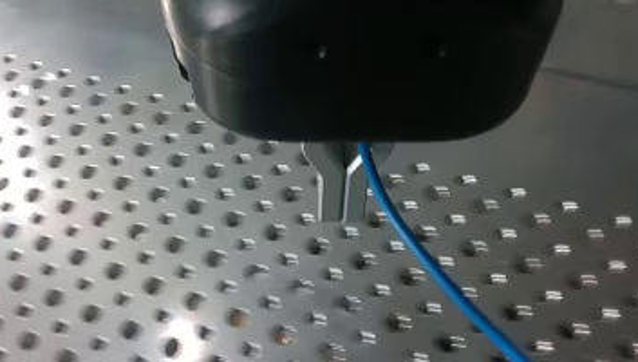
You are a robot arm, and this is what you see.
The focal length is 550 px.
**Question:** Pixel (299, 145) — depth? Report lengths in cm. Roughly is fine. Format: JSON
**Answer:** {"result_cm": 26}

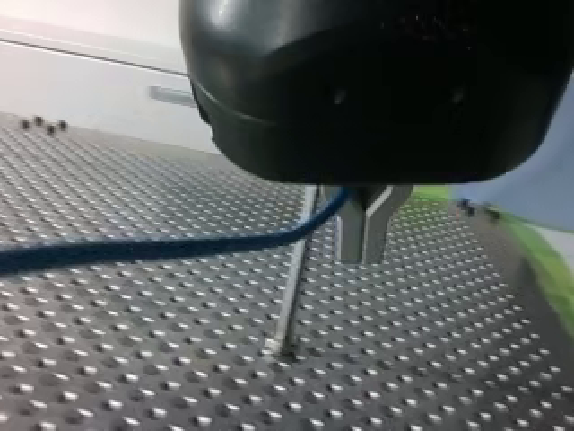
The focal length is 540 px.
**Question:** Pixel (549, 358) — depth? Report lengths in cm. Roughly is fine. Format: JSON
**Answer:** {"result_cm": 35}

